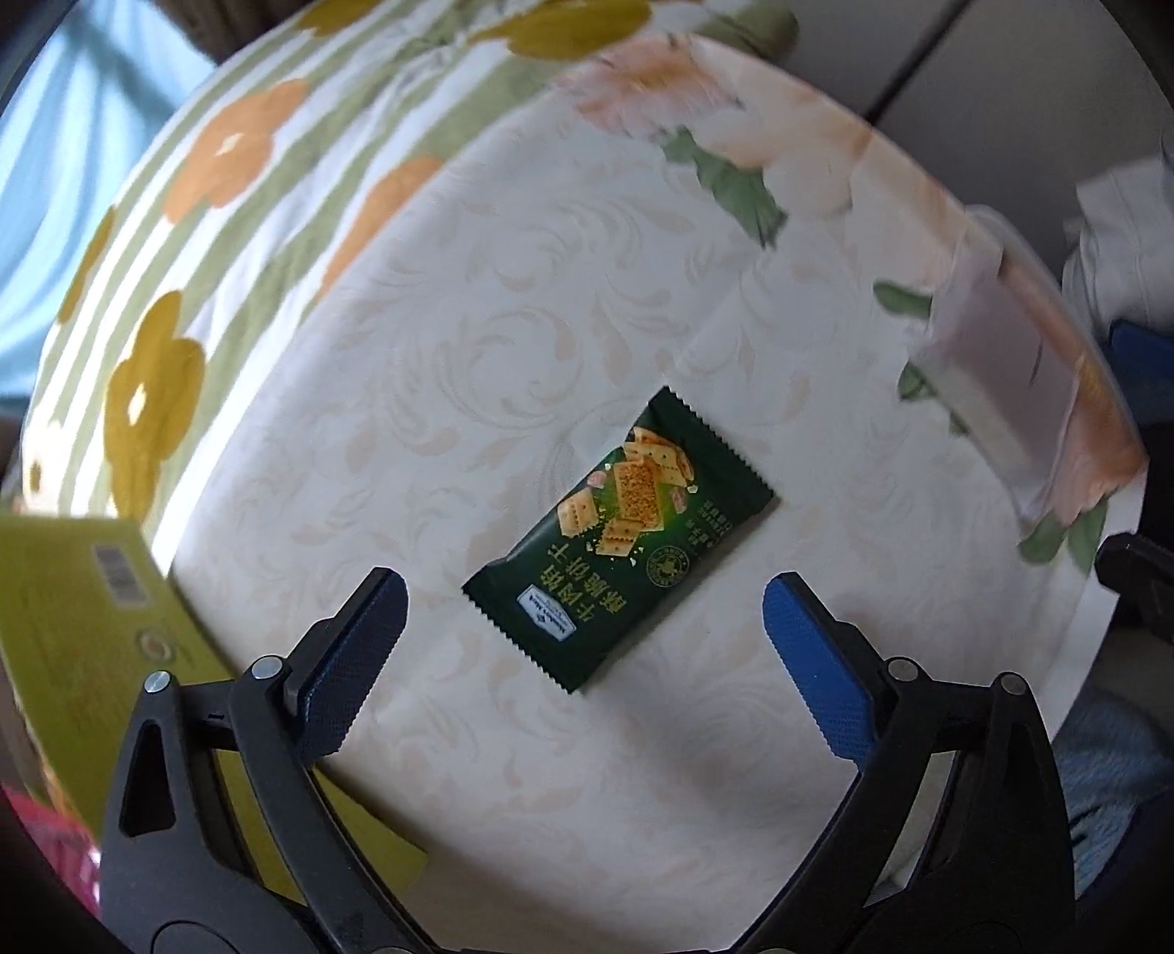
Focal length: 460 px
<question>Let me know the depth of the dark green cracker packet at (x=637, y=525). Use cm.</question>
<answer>13.9 cm.</answer>
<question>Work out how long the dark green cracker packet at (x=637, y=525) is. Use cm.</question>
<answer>9.3 cm.</answer>
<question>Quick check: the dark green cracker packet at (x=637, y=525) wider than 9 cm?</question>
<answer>No.</answer>
